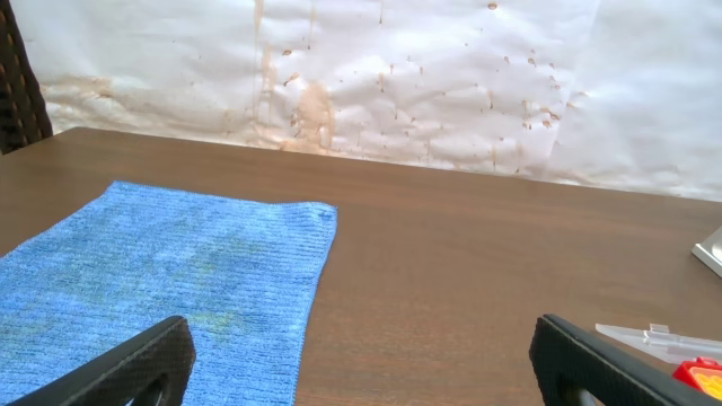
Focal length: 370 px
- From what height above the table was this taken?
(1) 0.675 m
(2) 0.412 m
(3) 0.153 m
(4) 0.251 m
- (4) 0.251 m
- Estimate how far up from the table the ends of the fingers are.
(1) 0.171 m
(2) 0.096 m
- (1) 0.171 m
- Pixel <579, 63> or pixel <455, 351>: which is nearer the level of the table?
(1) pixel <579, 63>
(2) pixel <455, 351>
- (2) pixel <455, 351>
